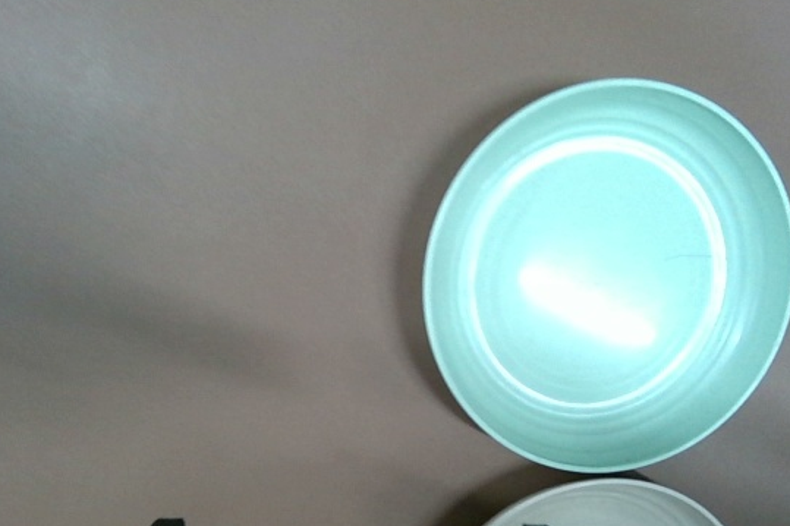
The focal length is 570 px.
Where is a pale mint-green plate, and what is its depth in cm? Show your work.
Pixel: (611, 255)
Edges: (610, 79), (610, 469)
Size in pixels = 469 - 79 = 390 px
Physical size ~ 19.7 cm
Depth = focal length * physical size / size in pixels = 570 * 19.7 / 390 = 28.8 cm
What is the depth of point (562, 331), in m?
0.308
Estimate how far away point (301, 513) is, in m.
0.315
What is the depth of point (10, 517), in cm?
29.7
